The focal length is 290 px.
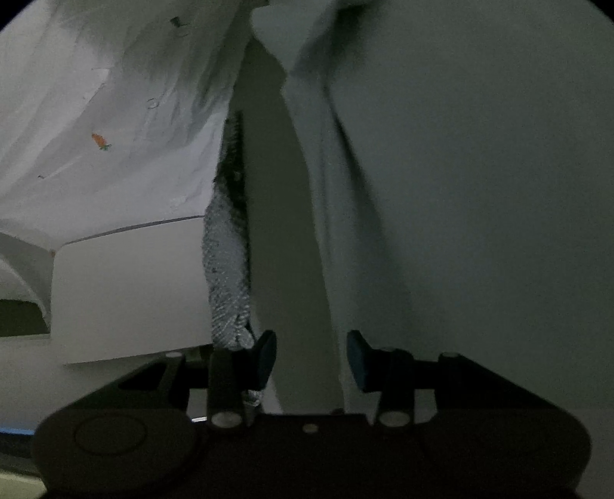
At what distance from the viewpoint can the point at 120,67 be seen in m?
0.368

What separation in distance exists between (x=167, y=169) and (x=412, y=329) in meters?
0.754

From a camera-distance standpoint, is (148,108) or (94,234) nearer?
(148,108)

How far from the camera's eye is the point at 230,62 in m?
0.448

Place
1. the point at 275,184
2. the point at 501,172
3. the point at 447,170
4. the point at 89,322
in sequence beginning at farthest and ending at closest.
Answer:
1. the point at 89,322
2. the point at 275,184
3. the point at 447,170
4. the point at 501,172

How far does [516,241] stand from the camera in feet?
0.308

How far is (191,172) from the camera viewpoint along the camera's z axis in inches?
29.16

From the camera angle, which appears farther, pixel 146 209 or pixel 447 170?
pixel 146 209

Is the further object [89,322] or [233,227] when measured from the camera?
[89,322]

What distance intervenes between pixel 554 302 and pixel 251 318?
1.707ft

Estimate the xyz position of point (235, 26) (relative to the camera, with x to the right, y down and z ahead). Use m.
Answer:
(-0.124, -0.382, 0.367)

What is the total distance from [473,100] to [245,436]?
15.2 centimetres

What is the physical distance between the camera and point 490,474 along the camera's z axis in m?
0.032

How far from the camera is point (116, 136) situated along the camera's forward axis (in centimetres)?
54.1

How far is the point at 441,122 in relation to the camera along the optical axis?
12.5 centimetres

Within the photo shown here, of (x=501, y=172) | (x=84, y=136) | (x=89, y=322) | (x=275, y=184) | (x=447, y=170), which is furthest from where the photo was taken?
(x=89, y=322)

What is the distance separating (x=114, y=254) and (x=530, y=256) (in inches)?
38.60

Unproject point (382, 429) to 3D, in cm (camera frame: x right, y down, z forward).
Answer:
(1.6, 3.8, 5.1)

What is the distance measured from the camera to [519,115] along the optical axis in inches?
3.28

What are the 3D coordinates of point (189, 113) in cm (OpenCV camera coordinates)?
(-26.8, -31.1, 55.8)

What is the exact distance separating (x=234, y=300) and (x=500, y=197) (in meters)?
0.563

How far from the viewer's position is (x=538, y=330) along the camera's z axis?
0.272ft

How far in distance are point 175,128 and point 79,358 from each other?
0.727 m
